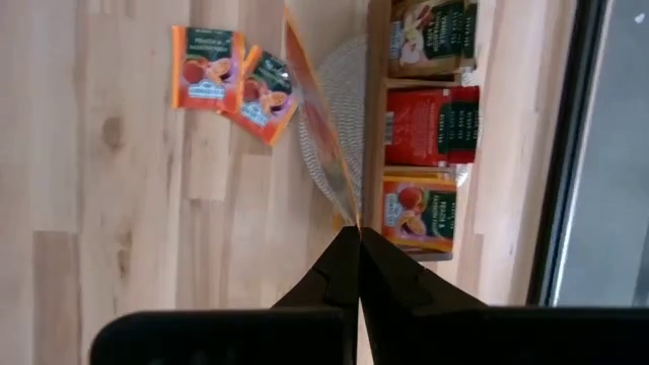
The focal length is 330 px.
(1) will need to grip the orange tea sachet seen at 208,49, how wide is it
a: 0.036m b: 0.012m c: 0.063m d: 0.021m
Solution: c
